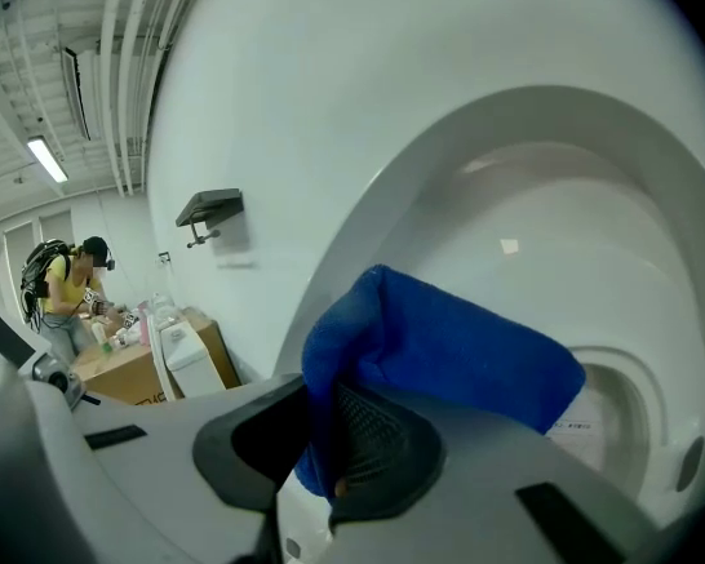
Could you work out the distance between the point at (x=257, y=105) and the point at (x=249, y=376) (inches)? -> I'd say 35.6 in.
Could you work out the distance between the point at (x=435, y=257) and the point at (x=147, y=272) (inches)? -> I'd say 163.0 in.
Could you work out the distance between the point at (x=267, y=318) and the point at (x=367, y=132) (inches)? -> I'd say 16.6 in.
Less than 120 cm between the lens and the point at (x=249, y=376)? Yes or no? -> yes
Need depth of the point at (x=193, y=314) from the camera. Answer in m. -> 0.904 m or so.
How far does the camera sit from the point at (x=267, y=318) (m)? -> It's 0.440 m away.
